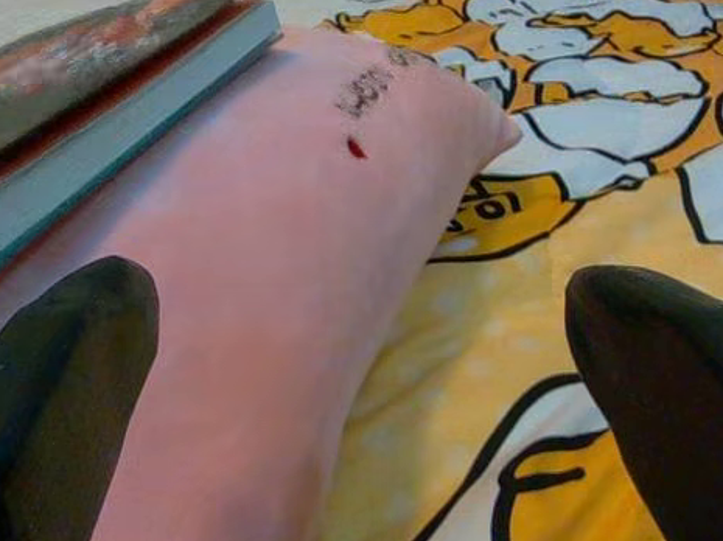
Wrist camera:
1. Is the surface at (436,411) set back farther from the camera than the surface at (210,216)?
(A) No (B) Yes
(B) Yes
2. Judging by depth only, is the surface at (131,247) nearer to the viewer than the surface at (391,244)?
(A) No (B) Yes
(B) Yes
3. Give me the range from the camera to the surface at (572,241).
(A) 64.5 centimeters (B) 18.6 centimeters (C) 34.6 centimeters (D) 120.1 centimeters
(C) 34.6 centimeters
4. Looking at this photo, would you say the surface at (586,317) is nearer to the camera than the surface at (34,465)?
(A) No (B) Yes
(A) No
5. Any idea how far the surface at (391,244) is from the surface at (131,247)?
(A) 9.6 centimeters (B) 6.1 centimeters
(A) 9.6 centimeters
